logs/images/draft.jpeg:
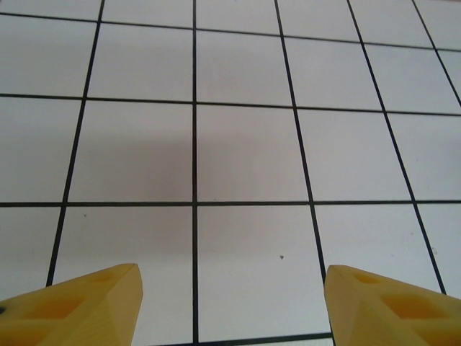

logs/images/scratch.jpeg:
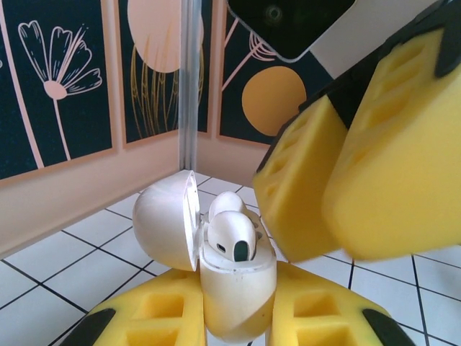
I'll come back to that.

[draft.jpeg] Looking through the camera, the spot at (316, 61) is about 31.6 centimetres away.
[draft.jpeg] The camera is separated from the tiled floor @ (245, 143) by 26.1 centimetres.
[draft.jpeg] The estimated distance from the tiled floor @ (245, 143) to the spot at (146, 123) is 9.1 centimetres.
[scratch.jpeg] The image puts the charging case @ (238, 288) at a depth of 6.7 centimetres.
